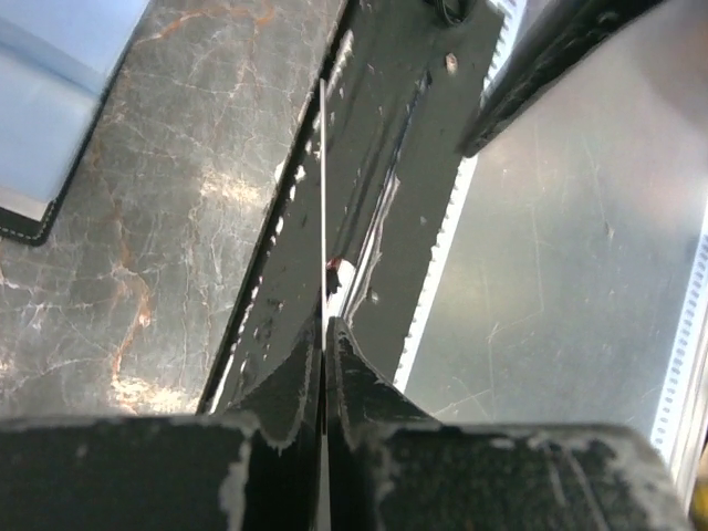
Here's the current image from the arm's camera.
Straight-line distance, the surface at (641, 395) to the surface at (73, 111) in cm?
54.1 cm.
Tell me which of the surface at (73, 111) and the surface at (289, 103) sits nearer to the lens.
The surface at (73, 111).
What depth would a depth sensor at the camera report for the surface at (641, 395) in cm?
49.2 cm.
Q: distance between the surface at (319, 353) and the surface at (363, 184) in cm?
20.7 cm.
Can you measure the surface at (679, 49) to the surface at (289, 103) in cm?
44.5 cm.
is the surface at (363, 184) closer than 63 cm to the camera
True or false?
True.
